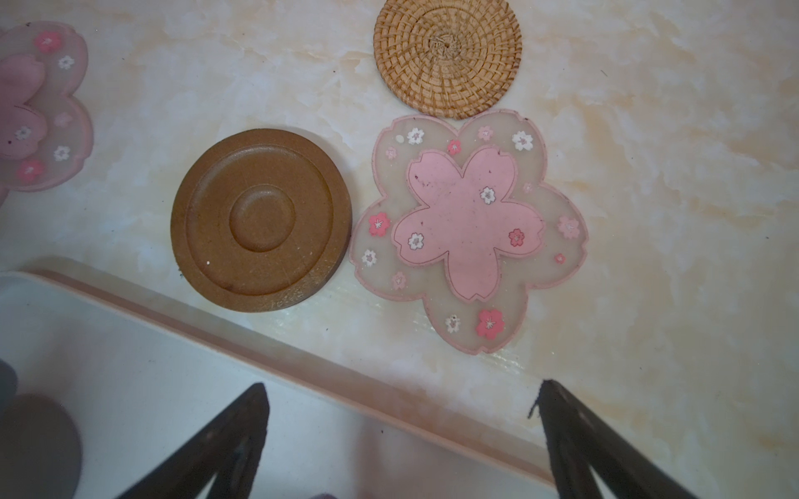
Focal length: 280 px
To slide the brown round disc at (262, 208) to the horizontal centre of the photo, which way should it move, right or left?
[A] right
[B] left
[A]
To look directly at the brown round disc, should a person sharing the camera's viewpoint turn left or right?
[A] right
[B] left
[B]
